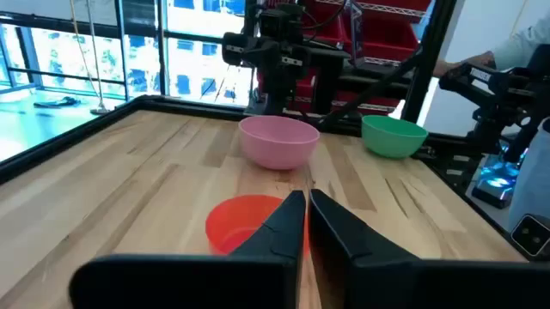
**i wonder if the pink bowl near (287,149) is wider than 200 millimeters
Write 1 for yes and 0 for no.**
0

**Which object lies further away from the lens, the pink bowl near (287,149) or the green bowl near (394,137)?**
the green bowl

